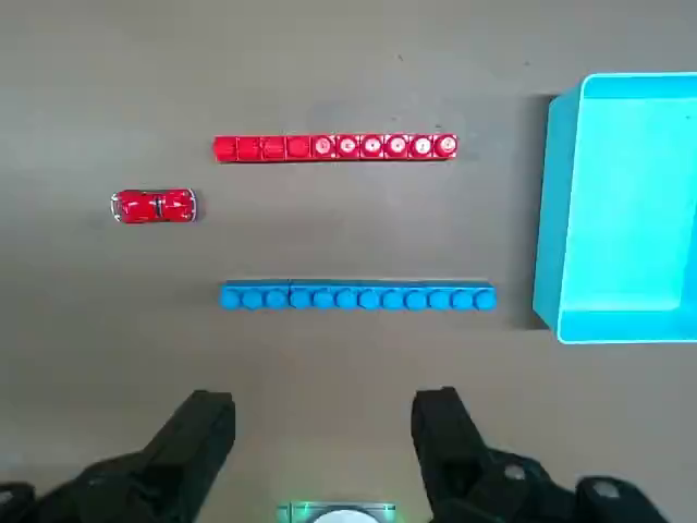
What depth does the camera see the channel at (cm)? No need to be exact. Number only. 60
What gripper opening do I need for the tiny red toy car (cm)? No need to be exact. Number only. 4
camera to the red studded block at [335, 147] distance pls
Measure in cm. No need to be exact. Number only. 53
